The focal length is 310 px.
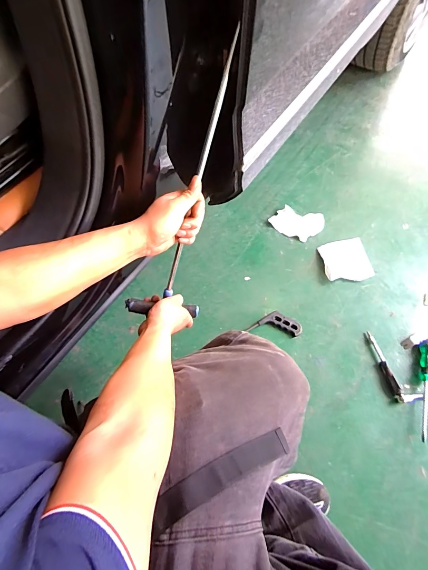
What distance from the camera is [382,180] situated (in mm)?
1101

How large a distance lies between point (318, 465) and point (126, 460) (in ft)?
2.023

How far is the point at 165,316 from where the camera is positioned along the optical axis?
561 mm

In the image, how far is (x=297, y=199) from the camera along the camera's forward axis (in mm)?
1062

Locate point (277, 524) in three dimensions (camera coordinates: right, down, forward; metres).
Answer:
(0.110, 0.415, 0.529)

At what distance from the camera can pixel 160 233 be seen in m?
0.463

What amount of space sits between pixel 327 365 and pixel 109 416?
65.2 centimetres

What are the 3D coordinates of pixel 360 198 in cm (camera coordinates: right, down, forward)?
(50.8, -29.9, 106.2)

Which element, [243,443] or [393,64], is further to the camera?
[393,64]

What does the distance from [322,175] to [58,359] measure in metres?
1.028

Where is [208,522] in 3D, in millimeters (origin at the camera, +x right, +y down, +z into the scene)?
(-6, 272, 350)

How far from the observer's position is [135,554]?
0.738 ft

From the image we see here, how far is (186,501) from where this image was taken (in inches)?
14.23

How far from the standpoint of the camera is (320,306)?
0.904 metres

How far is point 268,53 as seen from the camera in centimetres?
40.9

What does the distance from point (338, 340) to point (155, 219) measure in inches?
25.38

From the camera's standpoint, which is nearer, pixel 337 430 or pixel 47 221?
pixel 47 221

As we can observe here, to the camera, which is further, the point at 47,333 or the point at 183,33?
the point at 47,333

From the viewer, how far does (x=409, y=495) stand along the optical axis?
2.253 ft

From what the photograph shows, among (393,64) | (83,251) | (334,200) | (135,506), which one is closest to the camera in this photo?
(135,506)

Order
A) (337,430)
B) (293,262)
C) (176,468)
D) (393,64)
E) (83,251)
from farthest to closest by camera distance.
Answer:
(393,64)
(293,262)
(337,430)
(83,251)
(176,468)

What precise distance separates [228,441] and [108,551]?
0.222m

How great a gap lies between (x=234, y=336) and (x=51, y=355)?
1.047 feet
